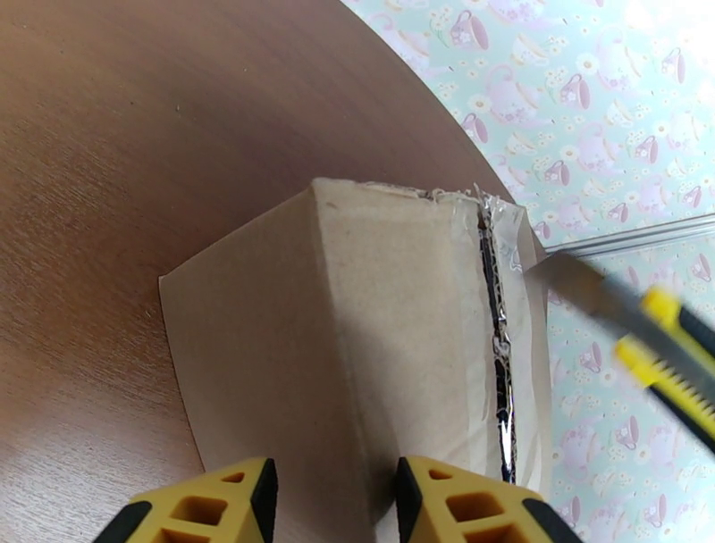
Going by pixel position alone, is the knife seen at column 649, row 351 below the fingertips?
No

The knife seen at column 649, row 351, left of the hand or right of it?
Right

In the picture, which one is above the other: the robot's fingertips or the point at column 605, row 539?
The robot's fingertips

